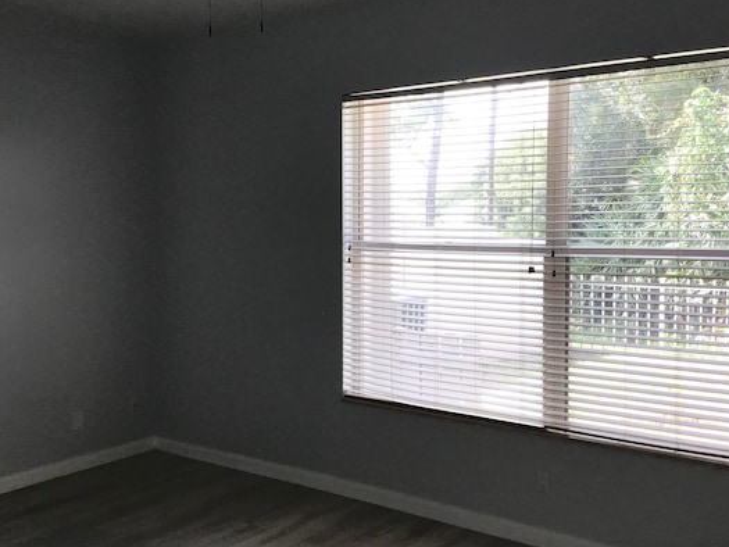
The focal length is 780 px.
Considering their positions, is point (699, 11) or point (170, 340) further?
point (170, 340)

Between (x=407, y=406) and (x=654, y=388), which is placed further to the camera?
(x=407, y=406)

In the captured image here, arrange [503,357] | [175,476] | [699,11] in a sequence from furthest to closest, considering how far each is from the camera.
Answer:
[175,476]
[503,357]
[699,11]

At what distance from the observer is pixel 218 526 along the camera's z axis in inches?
156

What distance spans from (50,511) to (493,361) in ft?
8.02

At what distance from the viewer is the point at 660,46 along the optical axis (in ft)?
10.7

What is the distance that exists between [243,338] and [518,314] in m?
1.83

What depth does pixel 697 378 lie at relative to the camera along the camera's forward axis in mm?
3219

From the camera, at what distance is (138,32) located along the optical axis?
4.84 meters

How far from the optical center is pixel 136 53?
5014 mm

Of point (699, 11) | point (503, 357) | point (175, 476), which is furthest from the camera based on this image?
point (175, 476)

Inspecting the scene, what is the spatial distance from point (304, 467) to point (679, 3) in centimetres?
309

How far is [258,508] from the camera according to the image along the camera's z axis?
418cm

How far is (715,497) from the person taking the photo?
321 cm

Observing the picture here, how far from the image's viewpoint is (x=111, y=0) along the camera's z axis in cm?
412

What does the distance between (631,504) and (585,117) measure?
172cm

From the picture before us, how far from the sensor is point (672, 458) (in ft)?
10.8

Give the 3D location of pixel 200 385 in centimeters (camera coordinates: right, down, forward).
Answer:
(-105, 72, 502)

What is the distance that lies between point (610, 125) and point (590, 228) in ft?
1.50

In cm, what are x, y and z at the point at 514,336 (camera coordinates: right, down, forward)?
(71, 30, 368)

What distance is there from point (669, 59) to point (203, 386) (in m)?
3.33

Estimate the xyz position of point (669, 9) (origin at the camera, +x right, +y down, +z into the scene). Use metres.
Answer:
(1.27, -1.10, 3.22)

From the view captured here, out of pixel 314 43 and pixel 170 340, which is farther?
pixel 170 340
